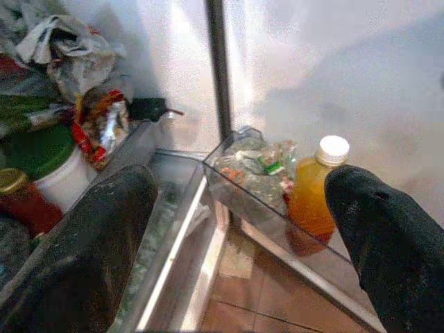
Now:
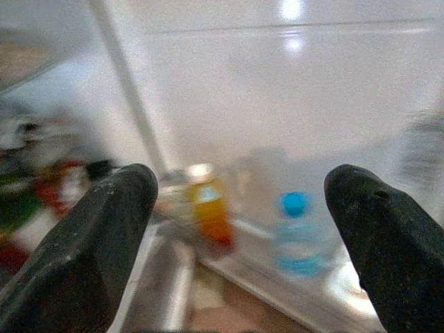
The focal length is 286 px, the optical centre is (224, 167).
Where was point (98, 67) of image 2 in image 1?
out of view
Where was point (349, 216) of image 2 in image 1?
on the gripper
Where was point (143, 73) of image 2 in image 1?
out of view
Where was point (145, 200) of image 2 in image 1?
on the gripper
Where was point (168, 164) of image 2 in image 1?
[238, 118]
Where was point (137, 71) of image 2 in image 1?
out of view
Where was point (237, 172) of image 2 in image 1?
hidden
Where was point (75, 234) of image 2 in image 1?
on the gripper
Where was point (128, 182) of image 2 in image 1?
on the gripper
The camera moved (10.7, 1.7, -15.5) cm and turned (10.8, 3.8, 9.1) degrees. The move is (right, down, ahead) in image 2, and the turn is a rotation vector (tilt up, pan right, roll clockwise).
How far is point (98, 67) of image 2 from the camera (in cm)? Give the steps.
In image 1: out of view, so can't triangulate
Estimated depth ≈ 53.6 cm
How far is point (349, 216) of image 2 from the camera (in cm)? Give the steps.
In image 1: it moves with the camera, so can't triangulate
Estimated depth ≈ 8.7 cm
